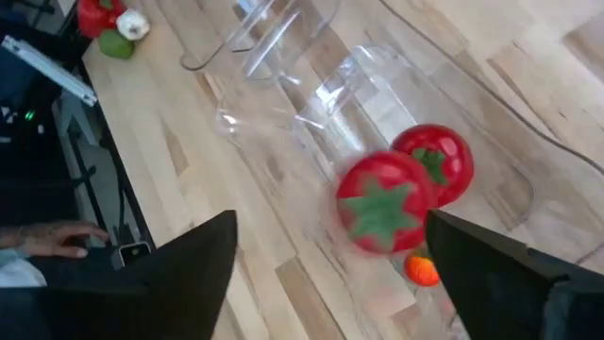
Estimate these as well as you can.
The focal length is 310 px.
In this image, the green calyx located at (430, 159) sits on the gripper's right.
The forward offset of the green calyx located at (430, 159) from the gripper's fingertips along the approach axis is 13 cm.
